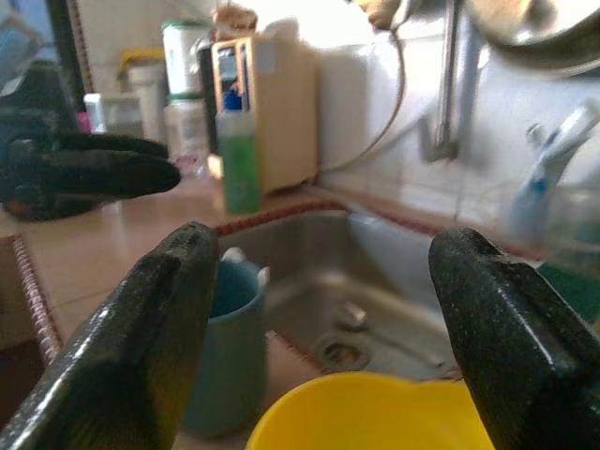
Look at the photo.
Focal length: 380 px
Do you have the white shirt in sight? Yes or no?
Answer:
no
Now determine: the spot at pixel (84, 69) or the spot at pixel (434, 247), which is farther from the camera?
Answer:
The spot at pixel (84, 69) is farther.
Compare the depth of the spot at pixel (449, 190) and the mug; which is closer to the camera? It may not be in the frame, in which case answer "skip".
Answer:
Closer: the mug
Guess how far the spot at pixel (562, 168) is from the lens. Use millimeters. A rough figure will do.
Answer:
Depth: 449 mm.
